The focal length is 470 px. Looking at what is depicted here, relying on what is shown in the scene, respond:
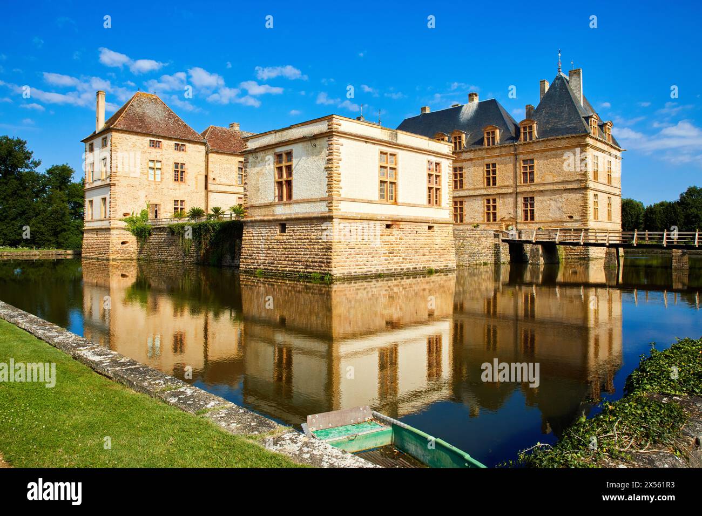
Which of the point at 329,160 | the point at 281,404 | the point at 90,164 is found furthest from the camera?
the point at 90,164

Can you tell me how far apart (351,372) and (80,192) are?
55975 mm

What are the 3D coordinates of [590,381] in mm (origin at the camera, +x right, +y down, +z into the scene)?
(3576, 1843, 7047)

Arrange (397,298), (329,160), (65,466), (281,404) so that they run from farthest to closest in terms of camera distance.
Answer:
(329,160), (397,298), (281,404), (65,466)

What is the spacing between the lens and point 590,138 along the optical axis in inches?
1261

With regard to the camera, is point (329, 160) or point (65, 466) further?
point (329, 160)

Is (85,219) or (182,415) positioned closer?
(182,415)

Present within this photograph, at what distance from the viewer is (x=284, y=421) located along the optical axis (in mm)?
5523

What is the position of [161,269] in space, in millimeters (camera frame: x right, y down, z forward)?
(-11613, 679, 28953)

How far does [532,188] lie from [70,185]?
48.7 meters

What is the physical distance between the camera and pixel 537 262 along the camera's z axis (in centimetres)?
3278

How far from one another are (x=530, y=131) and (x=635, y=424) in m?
33.5

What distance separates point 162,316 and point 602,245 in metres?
23.0

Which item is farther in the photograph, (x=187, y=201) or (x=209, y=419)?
(x=187, y=201)

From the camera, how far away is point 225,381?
279 inches

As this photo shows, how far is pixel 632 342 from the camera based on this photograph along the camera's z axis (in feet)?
31.4

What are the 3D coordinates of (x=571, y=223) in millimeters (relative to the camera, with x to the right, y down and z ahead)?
(15286, -2382, 32781)

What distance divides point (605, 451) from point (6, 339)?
912 centimetres

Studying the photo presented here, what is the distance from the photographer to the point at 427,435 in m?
4.31

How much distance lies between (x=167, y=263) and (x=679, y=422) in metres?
32.7

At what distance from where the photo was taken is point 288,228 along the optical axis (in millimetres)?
21703

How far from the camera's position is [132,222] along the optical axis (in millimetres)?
35625

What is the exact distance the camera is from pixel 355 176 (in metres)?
20.7
